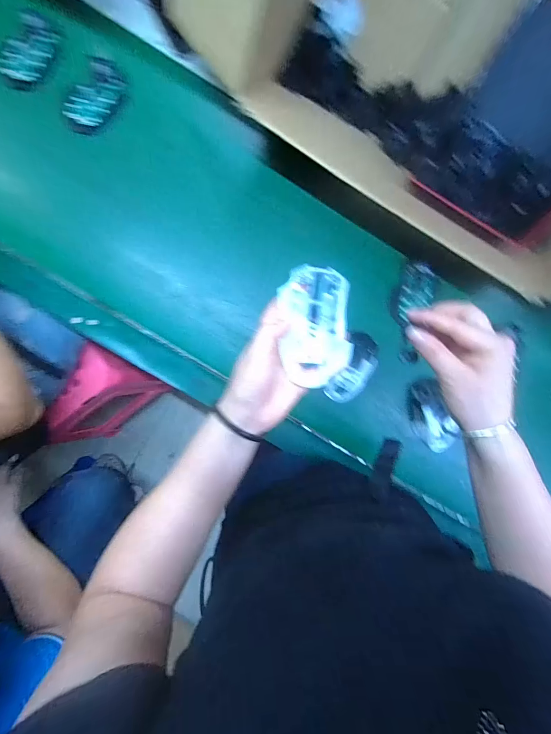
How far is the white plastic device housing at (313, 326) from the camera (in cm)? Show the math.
Edges: (310, 265), (314, 389)
Actual size ≈ 12.5 cm
Apparent size = √((314 − 310)² + (389 − 265)²) = 124 px
Focal length ≈ 330 px
Depth = focal length × actual size / apparent size = 330 × 12.5 / 124 = 33.3 cm
